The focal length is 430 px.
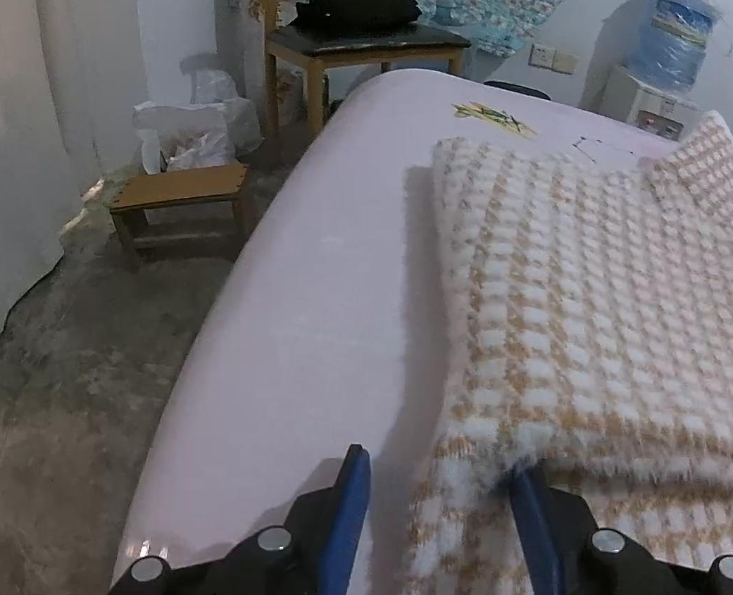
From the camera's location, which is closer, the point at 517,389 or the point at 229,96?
the point at 517,389

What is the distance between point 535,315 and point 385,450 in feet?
0.222

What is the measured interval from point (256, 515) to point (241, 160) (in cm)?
128.8

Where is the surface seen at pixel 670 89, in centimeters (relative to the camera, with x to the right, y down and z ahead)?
(97.1, -75.6, 108.2)

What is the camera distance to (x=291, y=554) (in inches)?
2.74

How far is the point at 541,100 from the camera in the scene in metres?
0.363

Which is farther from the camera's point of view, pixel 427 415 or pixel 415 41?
pixel 415 41

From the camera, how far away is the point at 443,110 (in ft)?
1.005

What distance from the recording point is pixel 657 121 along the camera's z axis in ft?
3.815

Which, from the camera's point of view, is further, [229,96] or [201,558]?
[229,96]

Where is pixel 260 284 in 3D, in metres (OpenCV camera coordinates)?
(-0.043, -0.006, 0.173)

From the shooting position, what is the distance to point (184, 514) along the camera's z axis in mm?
108

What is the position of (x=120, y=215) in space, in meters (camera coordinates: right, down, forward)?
(-0.534, -0.191, 0.821)

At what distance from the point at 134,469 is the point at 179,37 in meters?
1.234

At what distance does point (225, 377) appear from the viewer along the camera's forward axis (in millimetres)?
142

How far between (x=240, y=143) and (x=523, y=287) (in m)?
1.277

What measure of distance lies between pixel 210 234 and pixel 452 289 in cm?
83.4

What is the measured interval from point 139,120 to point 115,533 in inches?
38.56

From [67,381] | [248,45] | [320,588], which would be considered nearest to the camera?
[320,588]

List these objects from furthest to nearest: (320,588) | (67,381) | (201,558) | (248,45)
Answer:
(248,45), (67,381), (201,558), (320,588)

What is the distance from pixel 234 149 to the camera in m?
1.181

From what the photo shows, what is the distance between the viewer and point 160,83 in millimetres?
1104

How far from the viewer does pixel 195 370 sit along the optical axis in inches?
5.79
